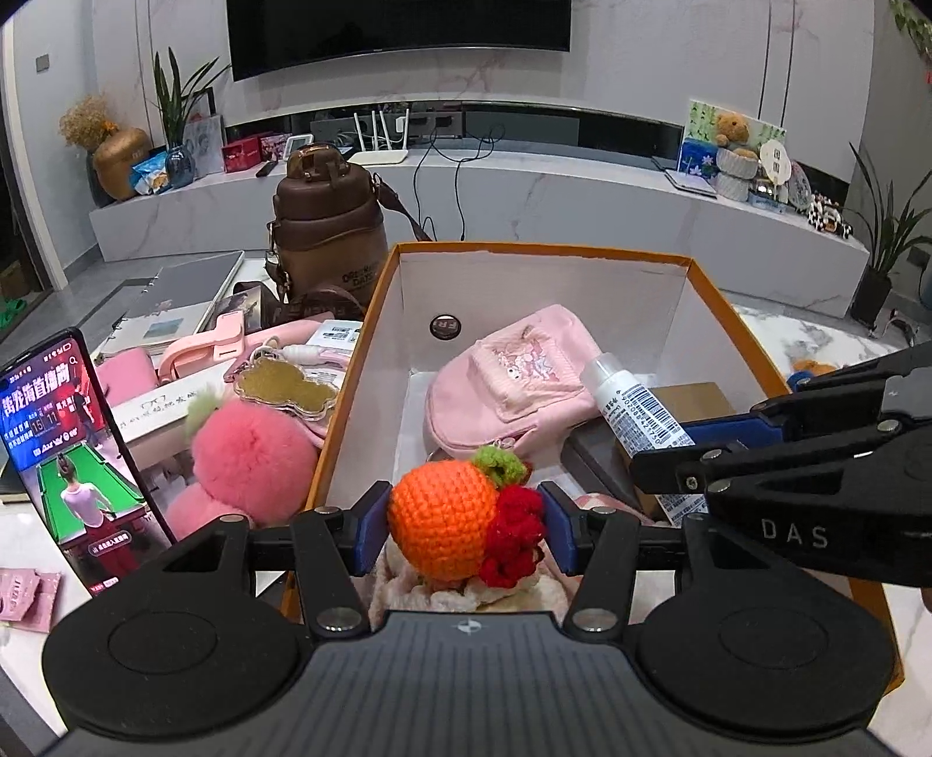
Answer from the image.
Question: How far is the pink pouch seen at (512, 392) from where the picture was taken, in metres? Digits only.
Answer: 0.255

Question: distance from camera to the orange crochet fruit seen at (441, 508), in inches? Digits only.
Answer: 4.9

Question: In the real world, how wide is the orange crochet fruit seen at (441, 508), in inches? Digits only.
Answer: 1.2

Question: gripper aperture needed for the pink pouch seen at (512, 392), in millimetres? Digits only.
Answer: 80

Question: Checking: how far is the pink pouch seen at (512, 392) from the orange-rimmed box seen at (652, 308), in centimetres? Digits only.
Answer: 14.0

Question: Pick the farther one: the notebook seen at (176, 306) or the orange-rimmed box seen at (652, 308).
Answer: notebook

